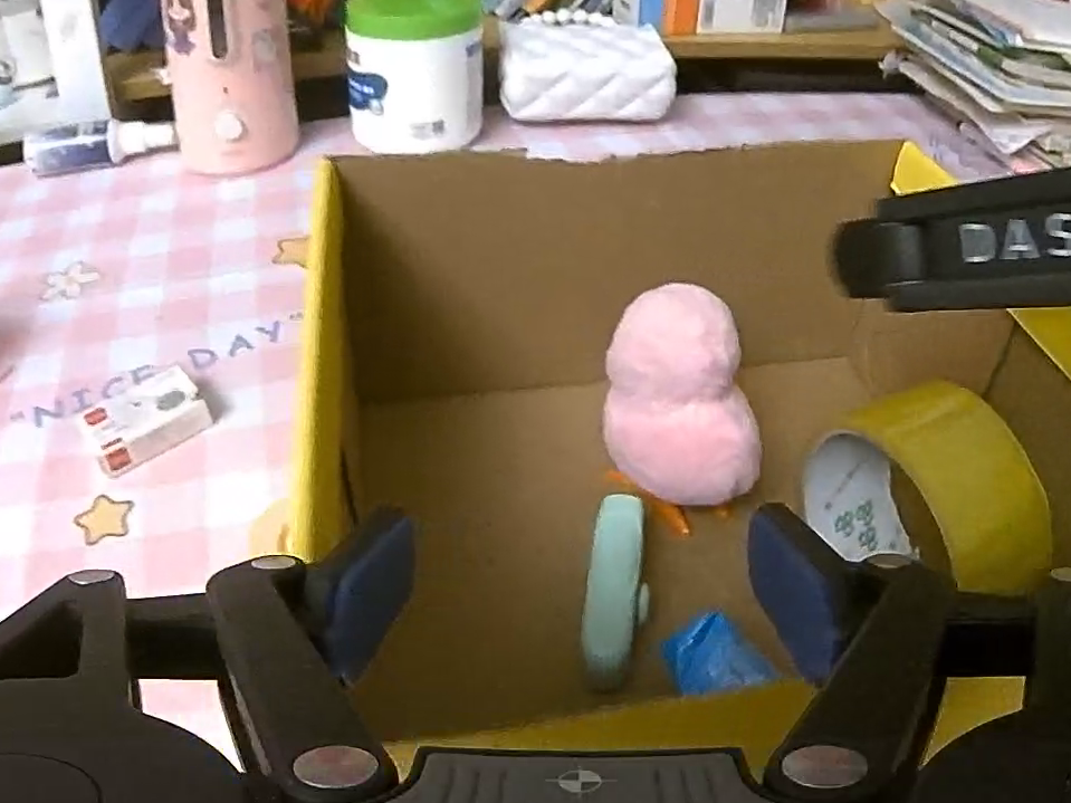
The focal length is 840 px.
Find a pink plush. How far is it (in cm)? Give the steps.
Pixel: (682, 436)
Opposite edges: (650, 290), (696, 505)
Apparent size = √((696 - 650)² + (505 - 290)²) = 220 px
True size ≈ 7.9 cm
Distance from the camera = focal length · true size / apparent size = 840 · 7.9 / 220 = 30.2 cm
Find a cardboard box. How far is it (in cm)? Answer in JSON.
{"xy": [471, 284], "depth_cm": 33.5}
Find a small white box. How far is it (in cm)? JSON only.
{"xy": [136, 426], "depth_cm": 32.0}
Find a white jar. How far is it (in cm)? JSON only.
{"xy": [410, 37], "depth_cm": 50.6}
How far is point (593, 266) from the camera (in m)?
0.34
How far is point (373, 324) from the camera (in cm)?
33.5
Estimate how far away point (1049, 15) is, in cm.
59.2
